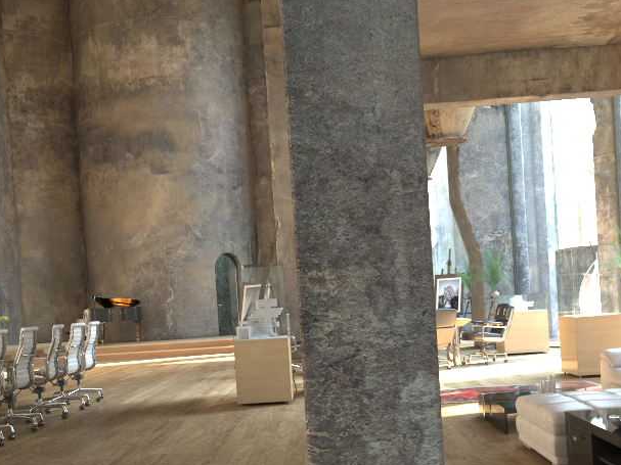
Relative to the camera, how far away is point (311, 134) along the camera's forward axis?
300cm

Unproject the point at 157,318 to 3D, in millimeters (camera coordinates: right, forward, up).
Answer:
(-4139, 24037, -2314)

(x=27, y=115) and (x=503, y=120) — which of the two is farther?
(x=27, y=115)

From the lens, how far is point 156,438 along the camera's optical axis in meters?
7.54

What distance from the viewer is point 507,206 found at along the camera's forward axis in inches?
675

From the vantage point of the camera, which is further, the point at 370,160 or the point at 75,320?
the point at 75,320

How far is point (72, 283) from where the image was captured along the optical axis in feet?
83.3

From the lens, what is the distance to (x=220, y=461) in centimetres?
621

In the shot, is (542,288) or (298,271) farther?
(542,288)

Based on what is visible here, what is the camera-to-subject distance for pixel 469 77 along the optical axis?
1080 centimetres

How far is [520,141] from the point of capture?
28.4m

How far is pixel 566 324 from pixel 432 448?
8.49m

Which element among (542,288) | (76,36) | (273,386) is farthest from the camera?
(542,288)

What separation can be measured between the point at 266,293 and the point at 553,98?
142ft

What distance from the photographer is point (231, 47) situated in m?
25.8

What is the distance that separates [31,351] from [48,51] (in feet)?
60.6

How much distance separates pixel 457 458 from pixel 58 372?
220 inches

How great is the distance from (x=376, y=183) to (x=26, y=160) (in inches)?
919

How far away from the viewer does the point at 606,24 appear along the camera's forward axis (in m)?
9.97

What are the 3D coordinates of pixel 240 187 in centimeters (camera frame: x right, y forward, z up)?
(-196, 2547, 124)

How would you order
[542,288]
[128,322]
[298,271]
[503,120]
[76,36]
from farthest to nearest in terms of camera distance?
[542,288]
[76,36]
[128,322]
[503,120]
[298,271]

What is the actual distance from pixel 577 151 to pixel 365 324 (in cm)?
1642

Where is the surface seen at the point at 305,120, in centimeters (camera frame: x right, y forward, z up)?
(-2, 300, 36)
